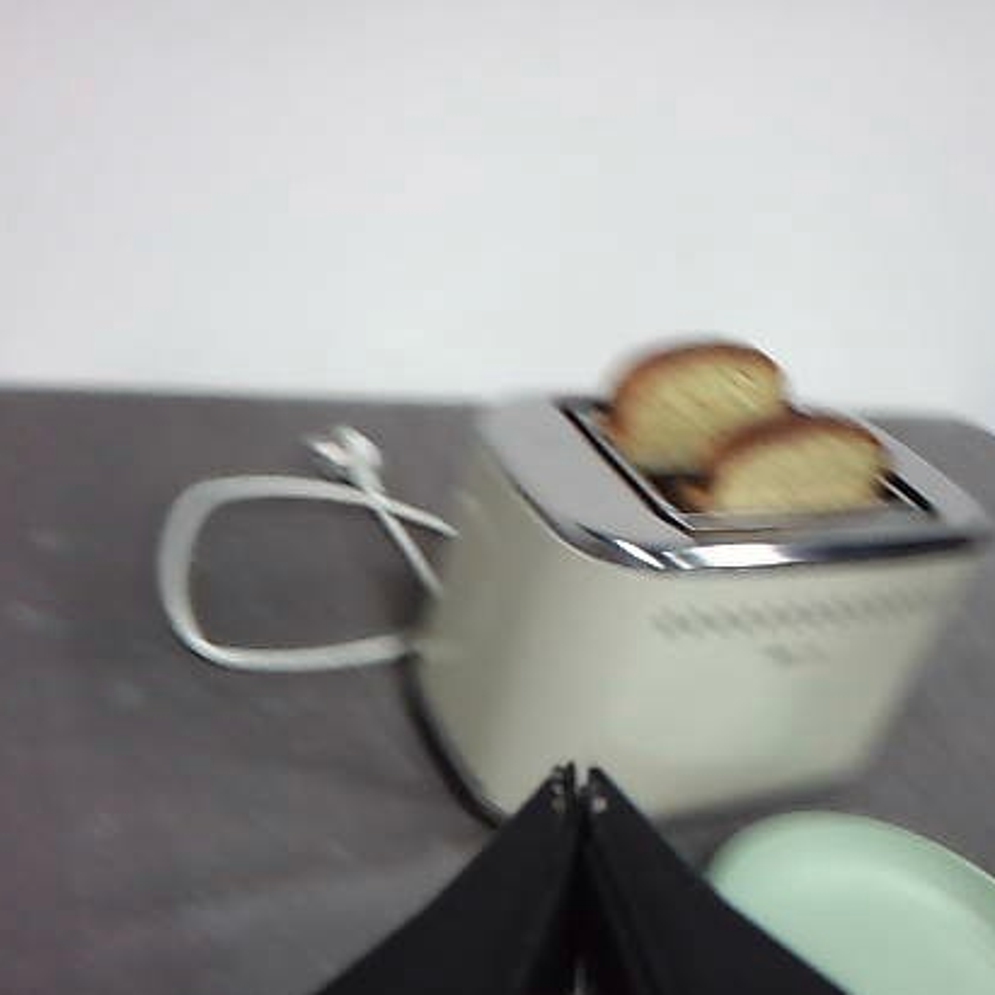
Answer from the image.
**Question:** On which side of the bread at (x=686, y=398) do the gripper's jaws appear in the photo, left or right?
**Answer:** left

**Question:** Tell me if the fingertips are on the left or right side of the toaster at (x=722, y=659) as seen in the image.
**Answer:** left

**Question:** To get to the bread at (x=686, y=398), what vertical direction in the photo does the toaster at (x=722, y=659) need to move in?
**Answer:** up

